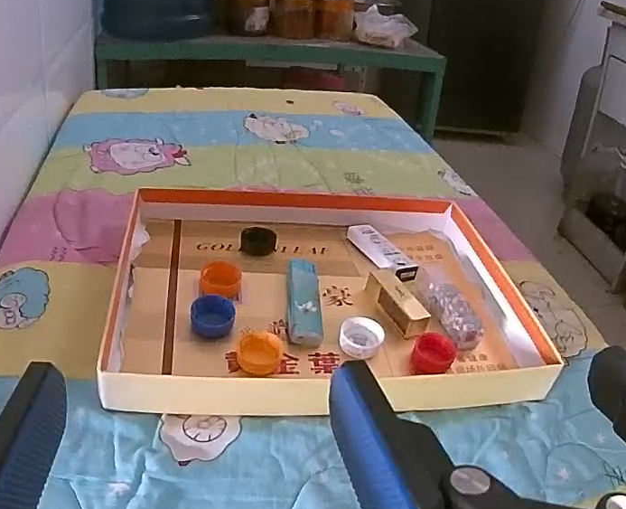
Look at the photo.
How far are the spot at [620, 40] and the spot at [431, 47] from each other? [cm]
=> 92.4 cm
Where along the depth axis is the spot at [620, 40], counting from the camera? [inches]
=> 53.4 in
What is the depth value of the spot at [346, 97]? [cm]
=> 90.4 cm
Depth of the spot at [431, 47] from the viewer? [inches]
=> 84.5 in
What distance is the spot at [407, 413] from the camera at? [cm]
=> 33.7 cm
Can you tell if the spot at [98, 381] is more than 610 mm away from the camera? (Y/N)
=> N
